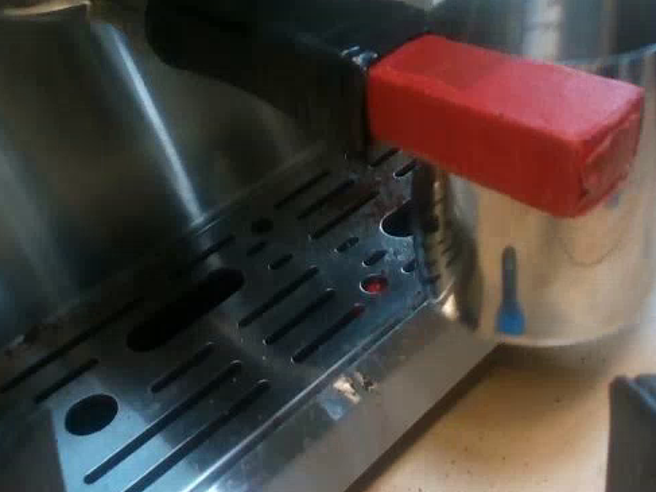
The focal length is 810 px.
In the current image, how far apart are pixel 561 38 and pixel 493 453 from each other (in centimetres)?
15.4

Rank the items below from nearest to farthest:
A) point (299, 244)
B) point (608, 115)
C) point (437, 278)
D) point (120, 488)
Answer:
point (608, 115)
point (120, 488)
point (437, 278)
point (299, 244)

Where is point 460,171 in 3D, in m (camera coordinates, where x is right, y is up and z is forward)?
(0.023, 0.013, 0.144)

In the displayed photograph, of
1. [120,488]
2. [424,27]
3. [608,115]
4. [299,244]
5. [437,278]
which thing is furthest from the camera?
[299,244]

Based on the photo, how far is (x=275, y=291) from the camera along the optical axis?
31.9 centimetres

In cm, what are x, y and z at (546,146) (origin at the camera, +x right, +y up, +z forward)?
(3.4, 1.5, 12.8)

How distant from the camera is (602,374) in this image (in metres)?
0.339

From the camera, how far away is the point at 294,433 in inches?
10.57

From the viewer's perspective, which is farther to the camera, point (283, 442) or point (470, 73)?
point (283, 442)

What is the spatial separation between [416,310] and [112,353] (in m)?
0.115

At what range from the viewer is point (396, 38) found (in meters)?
0.157

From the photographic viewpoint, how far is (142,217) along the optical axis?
339mm

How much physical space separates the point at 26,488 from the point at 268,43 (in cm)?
10.1

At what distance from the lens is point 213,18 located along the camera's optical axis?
18.3cm

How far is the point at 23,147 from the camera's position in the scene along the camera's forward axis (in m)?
0.290

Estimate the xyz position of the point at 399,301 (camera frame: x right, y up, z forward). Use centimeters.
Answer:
(2.7, -2.1, 30.8)

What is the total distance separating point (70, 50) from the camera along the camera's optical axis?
11.41 inches

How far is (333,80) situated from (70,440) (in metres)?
0.176

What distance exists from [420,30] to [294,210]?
0.210m

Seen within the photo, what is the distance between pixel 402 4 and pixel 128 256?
20.6 centimetres

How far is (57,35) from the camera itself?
28.4 centimetres

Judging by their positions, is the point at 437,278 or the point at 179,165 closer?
the point at 437,278

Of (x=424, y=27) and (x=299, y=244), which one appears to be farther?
(x=299, y=244)
